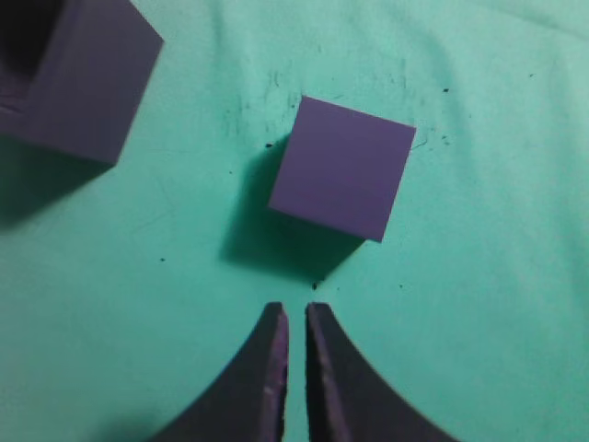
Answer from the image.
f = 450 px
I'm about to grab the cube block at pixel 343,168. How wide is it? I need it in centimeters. 5.5 centimeters
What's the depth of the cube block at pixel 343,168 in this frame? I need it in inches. 8.3 inches
